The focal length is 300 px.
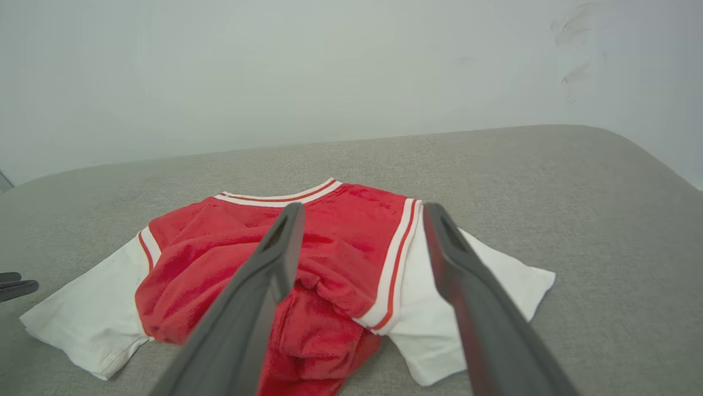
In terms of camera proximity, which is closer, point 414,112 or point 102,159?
point 414,112

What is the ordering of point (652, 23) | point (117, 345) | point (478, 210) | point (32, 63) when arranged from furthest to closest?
point (32, 63), point (652, 23), point (478, 210), point (117, 345)

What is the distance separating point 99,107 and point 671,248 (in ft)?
3.184

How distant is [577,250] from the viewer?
245 mm

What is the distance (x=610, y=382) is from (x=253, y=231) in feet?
0.873

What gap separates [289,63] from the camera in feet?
1.872

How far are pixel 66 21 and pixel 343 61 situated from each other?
21.46 inches

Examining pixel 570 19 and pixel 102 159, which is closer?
pixel 570 19

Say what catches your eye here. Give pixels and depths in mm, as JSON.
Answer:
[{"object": "garment", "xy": [338, 253], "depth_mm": 218}]

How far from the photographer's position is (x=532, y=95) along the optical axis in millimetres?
562

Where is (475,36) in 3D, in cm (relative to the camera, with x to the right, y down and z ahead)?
(22.1, -28.7, 51.5)

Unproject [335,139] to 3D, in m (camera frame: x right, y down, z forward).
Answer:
(-0.034, -0.128, 0.654)

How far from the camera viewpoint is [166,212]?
0.369m

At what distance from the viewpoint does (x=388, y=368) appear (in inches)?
7.77

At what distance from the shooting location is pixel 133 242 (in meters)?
0.326

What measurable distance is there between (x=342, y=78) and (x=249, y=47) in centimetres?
18.3

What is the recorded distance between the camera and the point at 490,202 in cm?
30.5

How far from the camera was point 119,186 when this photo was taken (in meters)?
0.453
